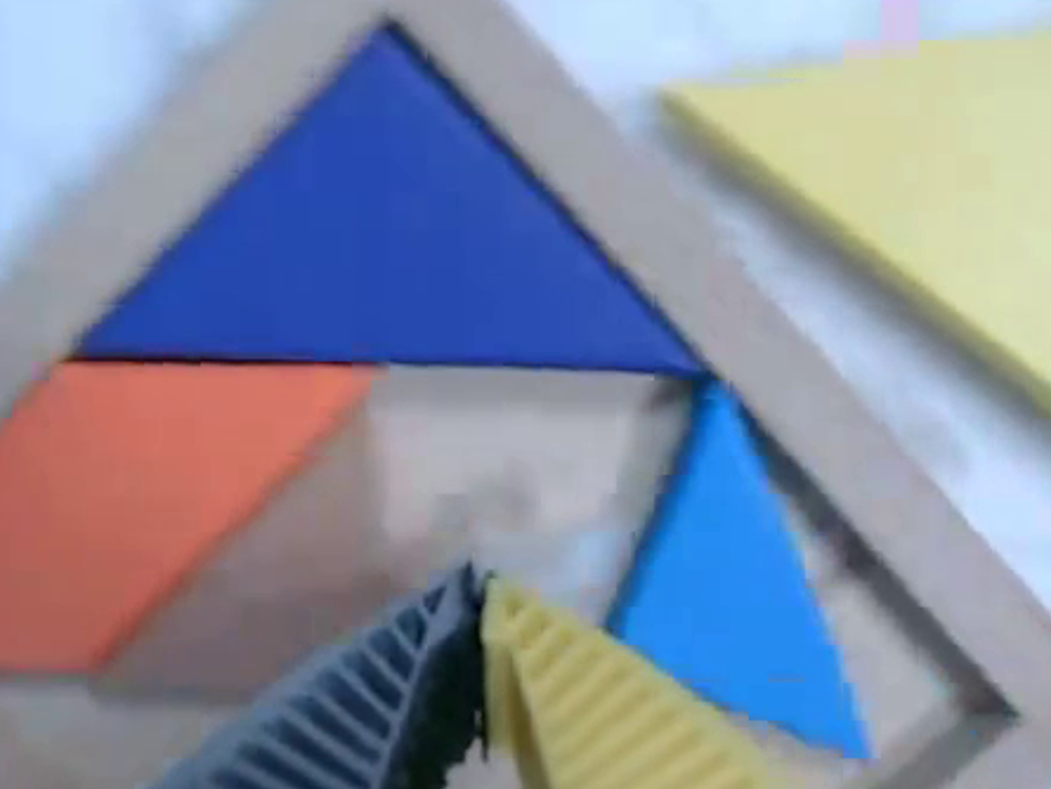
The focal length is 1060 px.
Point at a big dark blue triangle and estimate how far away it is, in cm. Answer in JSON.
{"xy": [388, 218], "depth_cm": 11.1}
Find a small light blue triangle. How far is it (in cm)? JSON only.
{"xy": [730, 584], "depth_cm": 11.9}
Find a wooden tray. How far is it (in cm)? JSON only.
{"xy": [565, 147], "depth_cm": 11.0}
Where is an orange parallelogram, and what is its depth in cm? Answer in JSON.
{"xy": [93, 501], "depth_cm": 11.8}
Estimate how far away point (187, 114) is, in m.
0.110
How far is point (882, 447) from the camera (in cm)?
11.7
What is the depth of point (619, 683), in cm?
10.6
